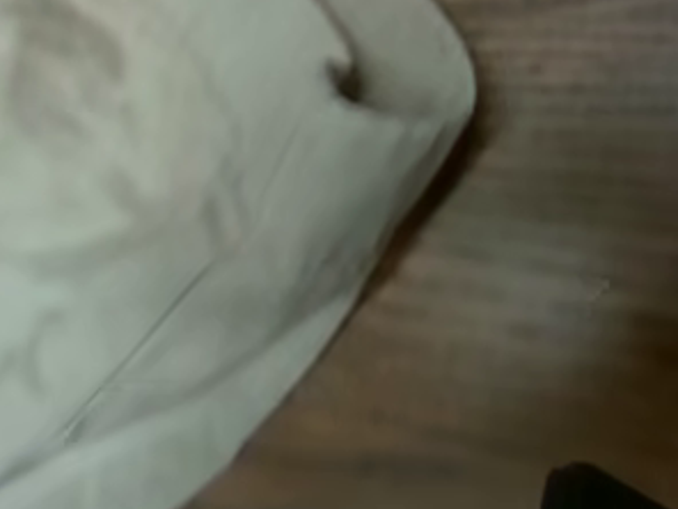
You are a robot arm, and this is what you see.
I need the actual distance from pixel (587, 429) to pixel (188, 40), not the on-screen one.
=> 108 millimeters
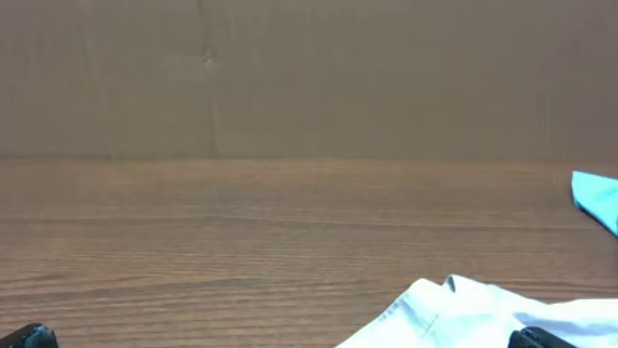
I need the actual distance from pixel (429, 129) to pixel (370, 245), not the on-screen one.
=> 225 millimeters
